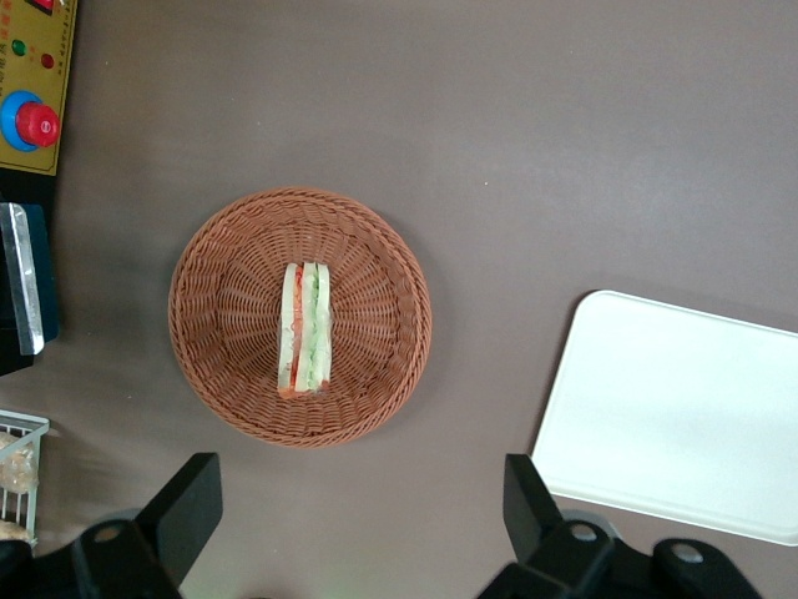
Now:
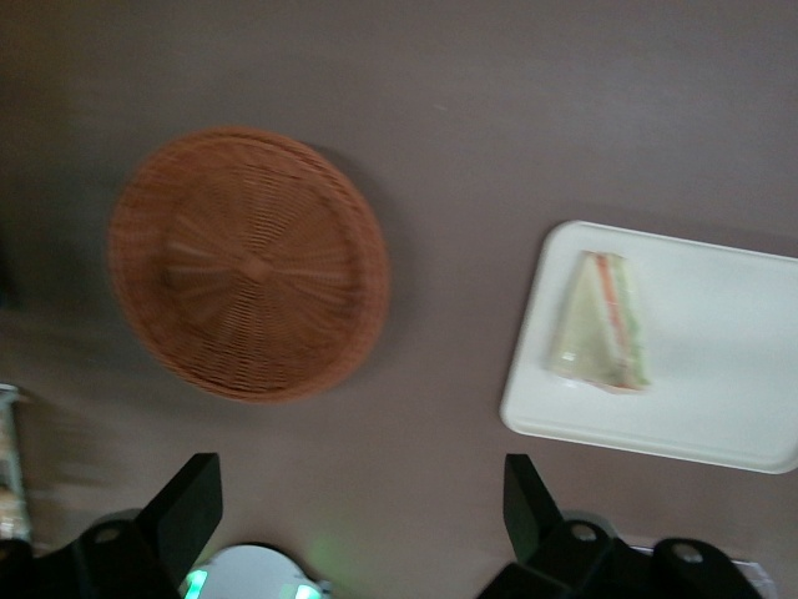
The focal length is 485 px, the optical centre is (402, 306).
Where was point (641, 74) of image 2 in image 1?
[662, 166]
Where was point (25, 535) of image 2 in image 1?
hidden
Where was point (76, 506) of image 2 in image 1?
hidden
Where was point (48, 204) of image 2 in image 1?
[115, 245]
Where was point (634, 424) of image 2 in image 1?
[654, 488]
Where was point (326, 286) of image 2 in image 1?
[368, 337]
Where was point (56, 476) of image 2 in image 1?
[71, 516]
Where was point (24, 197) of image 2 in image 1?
[94, 238]
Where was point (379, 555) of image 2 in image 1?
out of view
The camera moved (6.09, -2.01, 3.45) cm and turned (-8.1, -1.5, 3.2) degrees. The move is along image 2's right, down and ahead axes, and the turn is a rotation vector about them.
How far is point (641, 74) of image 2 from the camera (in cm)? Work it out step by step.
Match in image 1: (662, 166)
Lens distortion: small
With the camera's turn undone = (662, 166) rotated by (8.1, 1.5, -3.2) degrees = (683, 69)
Parallax in x = 683 - 641 = 42 px
Pixels from centre = 683 - 402 = 281 px
Depth = (focal length · move right - pixels from centre · move ahead) / parallax = (485 · 6.09 - 281 · 3.45) / 42 = (2953.65 - 969.45) / 42 = 1984.2 / 42 = 47.2 cm
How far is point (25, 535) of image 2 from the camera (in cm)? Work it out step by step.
Match in image 1: hidden, so can't triangulate
Depth ≈ 68.7 cm
